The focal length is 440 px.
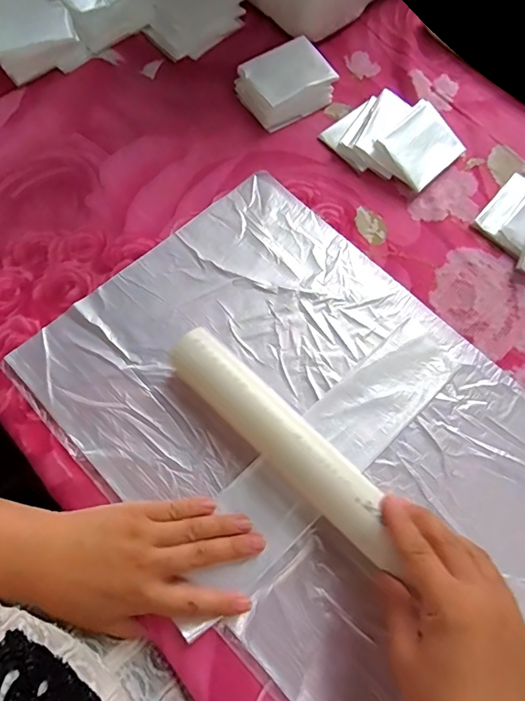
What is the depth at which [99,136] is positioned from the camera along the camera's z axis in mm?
444

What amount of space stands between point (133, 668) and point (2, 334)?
0.275 meters

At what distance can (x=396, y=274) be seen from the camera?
406mm

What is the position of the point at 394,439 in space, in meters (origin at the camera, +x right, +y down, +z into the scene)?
(0.105, 0.071, 0.351)

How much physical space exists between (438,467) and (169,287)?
0.882 ft

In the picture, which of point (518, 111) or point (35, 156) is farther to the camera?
point (518, 111)

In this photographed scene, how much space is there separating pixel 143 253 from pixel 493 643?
376 mm

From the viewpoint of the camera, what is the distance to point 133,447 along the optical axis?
34.1cm

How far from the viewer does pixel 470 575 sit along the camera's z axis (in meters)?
0.256

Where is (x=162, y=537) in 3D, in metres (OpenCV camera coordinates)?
(-0.069, 0.128, 0.303)

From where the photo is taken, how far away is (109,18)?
0.469 m

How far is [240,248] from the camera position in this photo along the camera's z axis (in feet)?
1.344

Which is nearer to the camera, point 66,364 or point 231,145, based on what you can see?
point 66,364

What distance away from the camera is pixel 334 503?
0.300 meters

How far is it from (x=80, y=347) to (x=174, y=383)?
0.281 ft

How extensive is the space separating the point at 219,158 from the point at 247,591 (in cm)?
38.3

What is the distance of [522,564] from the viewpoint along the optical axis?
32.4cm

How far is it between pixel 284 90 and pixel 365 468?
0.367 m

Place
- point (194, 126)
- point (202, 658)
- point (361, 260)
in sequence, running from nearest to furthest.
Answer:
point (202, 658) < point (361, 260) < point (194, 126)

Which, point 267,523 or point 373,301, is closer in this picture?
point 267,523

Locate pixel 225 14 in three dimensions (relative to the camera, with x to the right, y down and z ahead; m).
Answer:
(-0.041, -0.372, 0.490)

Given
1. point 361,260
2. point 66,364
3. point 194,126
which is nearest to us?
point 66,364

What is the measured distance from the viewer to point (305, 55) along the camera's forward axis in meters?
0.455
